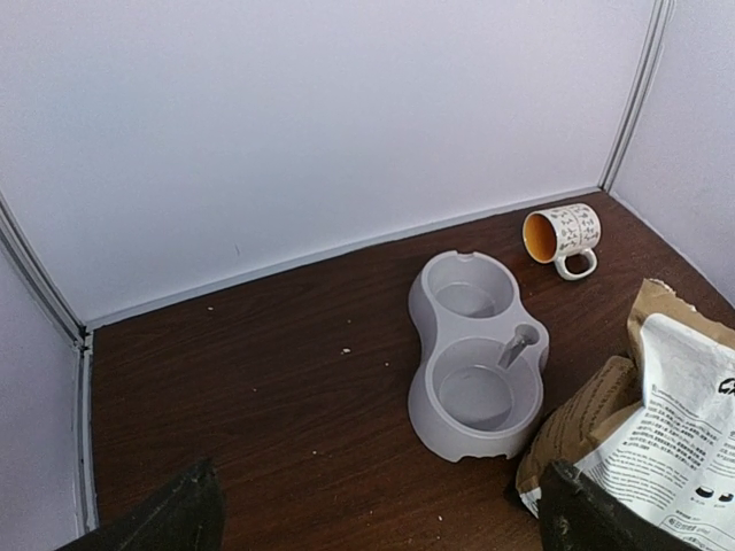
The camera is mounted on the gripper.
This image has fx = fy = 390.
Which has the larger depth value, the patterned mug at (564, 233) or the grey double bowl at (477, 356)? Answer: patterned mug
How far into the scene is the spot at pixel (152, 215), counting from the camera in millimeters? Roughly is fine. Answer: 465
Camera distance of the spot at pixel (307, 358) in millimeters? Roughly is fine. Answer: 481
camera to the spot at pixel (286, 300) distance pls
Measure in millimeters. Roughly is fine. Answer: 549
How far is the spot at pixel (383, 318) from me, looking through this camera in millimeters? Roughly is fine. Answer: 531
how far apart the patterned mug at (564, 233) and the grey double bowl at (477, 356)
Measure in millimeters. Roughly is fine. Answer: 270
What's the distance from my viewpoint to the spot at pixel (62, 317) in millimeters? Roughly is fine. Answer: 463
Camera distance of the spot at pixel (372, 390) in millimeters? Roughly is fine. Answer: 452
